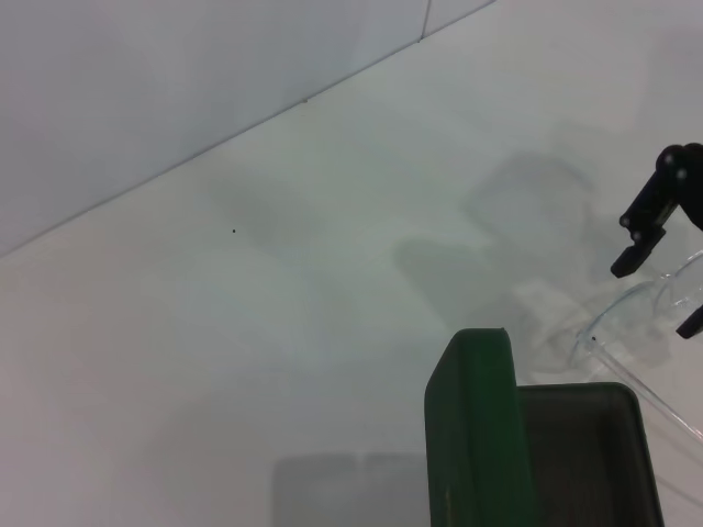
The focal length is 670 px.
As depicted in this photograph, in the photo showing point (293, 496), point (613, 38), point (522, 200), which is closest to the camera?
point (293, 496)

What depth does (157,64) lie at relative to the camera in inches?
14.95

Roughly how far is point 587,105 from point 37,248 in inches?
16.67

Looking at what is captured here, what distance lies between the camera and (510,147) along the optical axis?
50.4 centimetres

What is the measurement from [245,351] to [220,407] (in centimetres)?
3.6

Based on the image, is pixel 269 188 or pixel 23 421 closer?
pixel 23 421

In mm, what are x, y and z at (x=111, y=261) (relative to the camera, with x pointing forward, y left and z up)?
(399, 138, 3)

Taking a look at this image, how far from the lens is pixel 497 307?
404 mm

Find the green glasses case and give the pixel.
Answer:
[473,439]

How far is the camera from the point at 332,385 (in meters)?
0.359

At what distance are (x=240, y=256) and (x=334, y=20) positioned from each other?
0.610 feet

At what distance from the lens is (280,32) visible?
43.8 cm

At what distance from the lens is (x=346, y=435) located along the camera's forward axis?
34.2 centimetres

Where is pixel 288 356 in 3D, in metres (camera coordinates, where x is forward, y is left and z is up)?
(0.368, 0.031, -0.050)

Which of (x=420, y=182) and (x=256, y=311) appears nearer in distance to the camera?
(x=256, y=311)

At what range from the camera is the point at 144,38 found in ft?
1.186

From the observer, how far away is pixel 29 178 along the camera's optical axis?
369 millimetres

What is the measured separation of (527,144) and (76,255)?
32.8 cm
